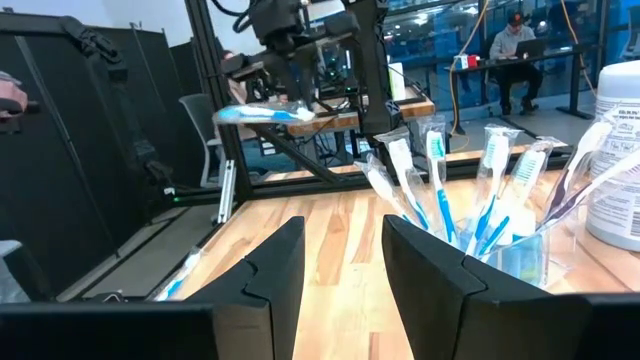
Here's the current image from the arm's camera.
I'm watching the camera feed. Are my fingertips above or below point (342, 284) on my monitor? The fingertips appear above point (342, 284) in the camera image.
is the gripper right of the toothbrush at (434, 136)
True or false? false
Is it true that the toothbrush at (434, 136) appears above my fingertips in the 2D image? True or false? True.
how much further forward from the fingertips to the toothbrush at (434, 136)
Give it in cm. 24.2 centimetres in the pointing direction.
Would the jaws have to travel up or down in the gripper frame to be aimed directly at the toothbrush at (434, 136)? Move down.
